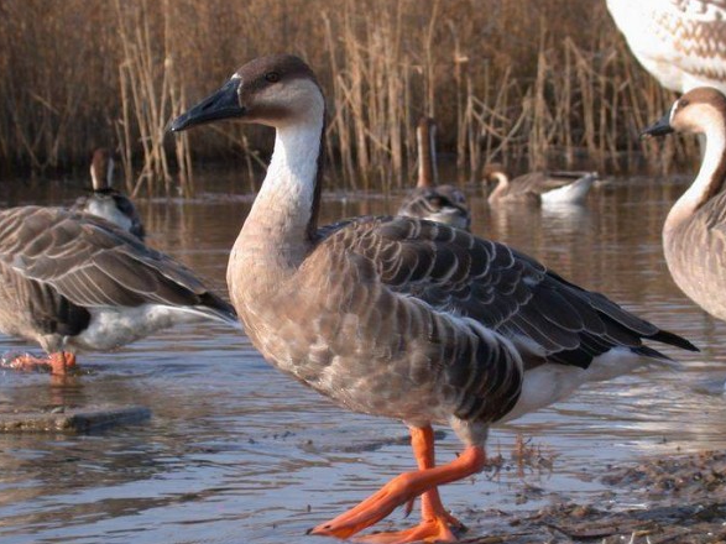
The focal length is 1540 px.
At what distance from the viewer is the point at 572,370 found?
5958 millimetres

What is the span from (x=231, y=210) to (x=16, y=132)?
3.88 m

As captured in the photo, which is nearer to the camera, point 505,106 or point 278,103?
point 278,103

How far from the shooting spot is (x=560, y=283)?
6.11 metres

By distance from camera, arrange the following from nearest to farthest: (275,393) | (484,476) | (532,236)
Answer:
(484,476)
(275,393)
(532,236)

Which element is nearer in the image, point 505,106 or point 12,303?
point 12,303

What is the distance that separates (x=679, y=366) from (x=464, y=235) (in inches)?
45.1

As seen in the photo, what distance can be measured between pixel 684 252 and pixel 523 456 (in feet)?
8.00

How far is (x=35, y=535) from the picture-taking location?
5334 mm

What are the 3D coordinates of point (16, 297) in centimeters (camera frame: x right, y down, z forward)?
(-207, 15, 915)

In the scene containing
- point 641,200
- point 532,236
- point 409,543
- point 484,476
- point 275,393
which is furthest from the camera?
point 641,200

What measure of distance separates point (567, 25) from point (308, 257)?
745 inches

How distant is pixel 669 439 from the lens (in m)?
6.88

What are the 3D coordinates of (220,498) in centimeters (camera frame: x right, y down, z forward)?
(-55, 88, 592)

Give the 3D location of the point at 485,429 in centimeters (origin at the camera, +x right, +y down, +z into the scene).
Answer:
(45, 58, 563)

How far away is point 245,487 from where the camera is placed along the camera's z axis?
6.10m

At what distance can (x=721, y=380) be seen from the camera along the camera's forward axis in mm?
8210

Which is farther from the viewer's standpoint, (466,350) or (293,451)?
(293,451)

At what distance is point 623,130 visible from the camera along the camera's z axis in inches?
975

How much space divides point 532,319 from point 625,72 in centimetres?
1774

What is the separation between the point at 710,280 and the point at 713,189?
3.32ft

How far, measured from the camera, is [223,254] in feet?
45.7

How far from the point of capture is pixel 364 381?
17.6 ft
